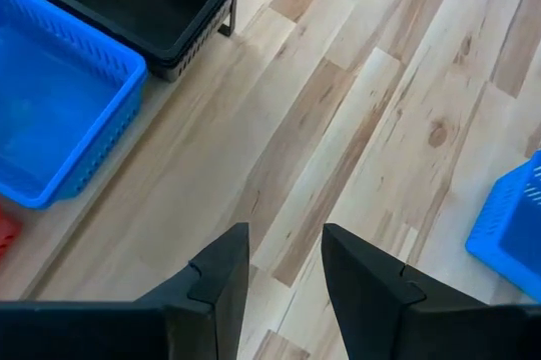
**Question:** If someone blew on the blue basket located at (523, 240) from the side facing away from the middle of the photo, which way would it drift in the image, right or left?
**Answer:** left

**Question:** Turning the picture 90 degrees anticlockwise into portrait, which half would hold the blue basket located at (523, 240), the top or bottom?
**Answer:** top

